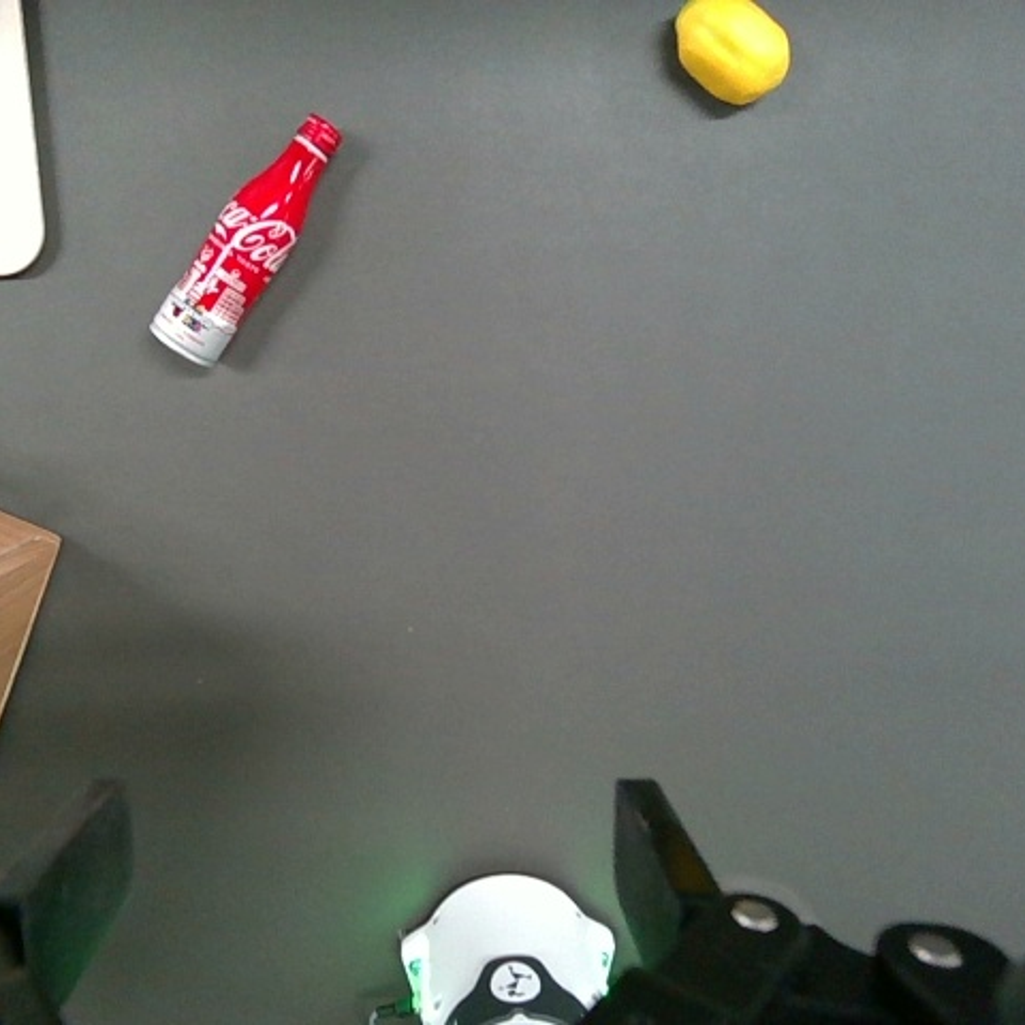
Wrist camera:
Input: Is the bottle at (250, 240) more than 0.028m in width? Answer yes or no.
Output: yes
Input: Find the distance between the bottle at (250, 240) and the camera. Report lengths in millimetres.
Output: Approximately 559mm.
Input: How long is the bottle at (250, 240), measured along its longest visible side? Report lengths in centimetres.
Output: It's 19cm long.
